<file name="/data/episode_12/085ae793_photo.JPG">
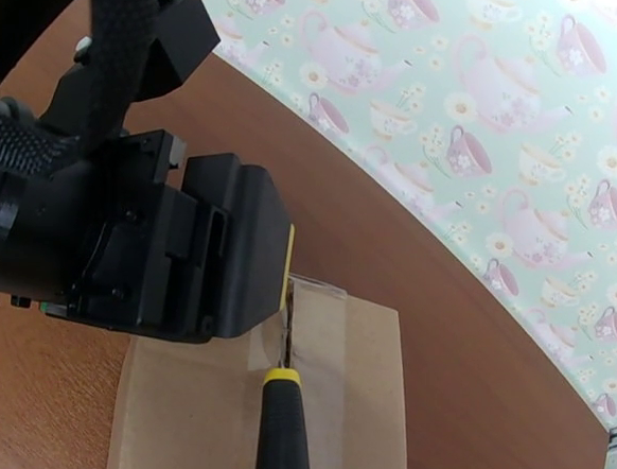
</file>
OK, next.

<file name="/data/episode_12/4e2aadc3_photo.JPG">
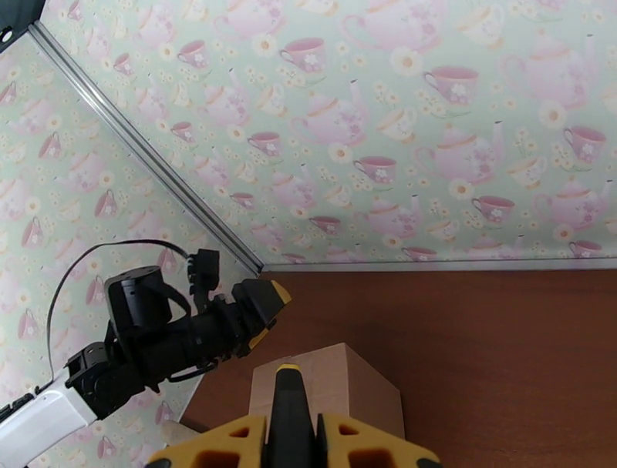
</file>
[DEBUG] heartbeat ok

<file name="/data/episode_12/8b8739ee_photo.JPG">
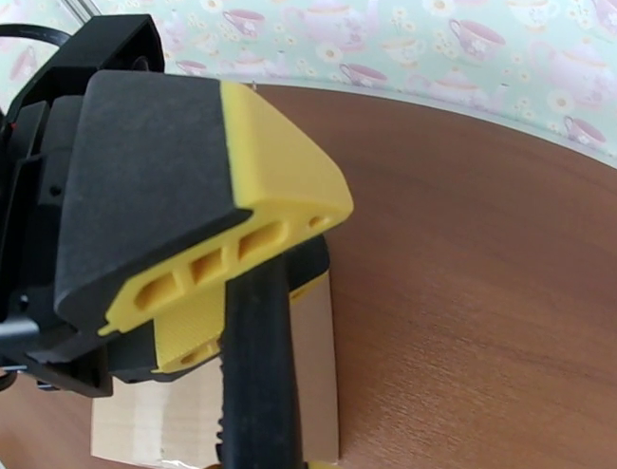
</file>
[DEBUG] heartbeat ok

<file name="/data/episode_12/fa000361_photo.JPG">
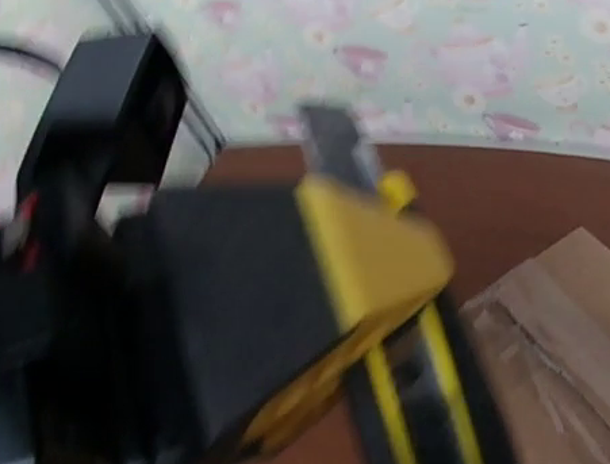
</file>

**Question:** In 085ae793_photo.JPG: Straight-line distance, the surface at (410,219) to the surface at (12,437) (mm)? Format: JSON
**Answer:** {"result_mm": 481}

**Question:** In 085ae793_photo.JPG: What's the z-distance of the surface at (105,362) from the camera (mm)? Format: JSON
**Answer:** {"result_mm": 303}

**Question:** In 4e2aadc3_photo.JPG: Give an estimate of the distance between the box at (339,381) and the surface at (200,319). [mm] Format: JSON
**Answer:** {"result_mm": 172}

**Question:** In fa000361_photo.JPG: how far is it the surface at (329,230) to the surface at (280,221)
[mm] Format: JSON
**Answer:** {"result_mm": 11}

